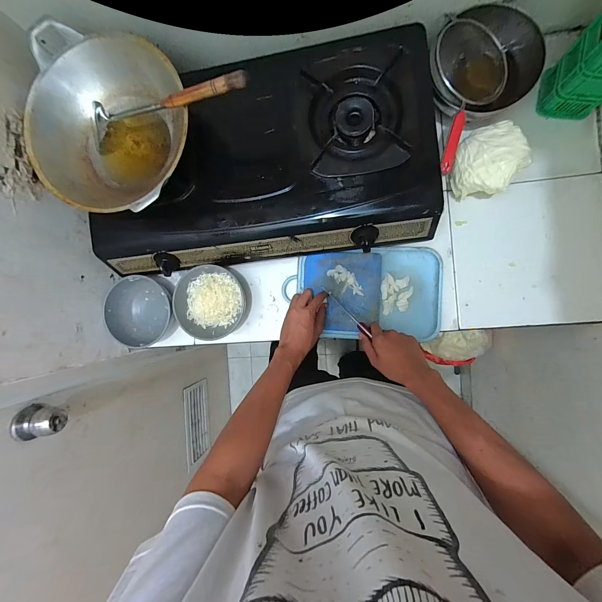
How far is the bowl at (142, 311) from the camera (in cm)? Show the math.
Edge pixels: (138, 275), (138, 348)
Actual size ≈ 17.2 cm
Size in pixels = 348 − 275 = 73 px
Focal length ≈ 290 px
Depth = focal length × actual size ÷ size in pixels = 290 × 17.2 ÷ 73 = 68.3 cm
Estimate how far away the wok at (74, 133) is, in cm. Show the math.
Edge pixels: (107, 33), (107, 213)
Actual size ≈ 31.9 cm
Size in pixels = 213 − 33 = 180 px
Depth = focal length × actual size ÷ size in pixels = 290 × 31.9 ÷ 180 = 51.4 cm
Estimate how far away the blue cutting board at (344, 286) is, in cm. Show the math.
Edge pixels: (339, 252), (339, 337)
Actual size ≈ 18.8 cm
Size in pixels = 337 − 252 = 85 px
Depth = focal length × actual size ÷ size in pixels = 290 × 18.8 ÷ 85 = 64.1 cm
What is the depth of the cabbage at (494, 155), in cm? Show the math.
Edge pixels: (454, 161), (530, 161)
Actual size ≈ 15.0 cm
Size in pixels = 530 − 454 = 76 px
Depth = focal length × actual size ÷ size in pixels = 290 × 15.0 ÷ 76 = 57.2 cm
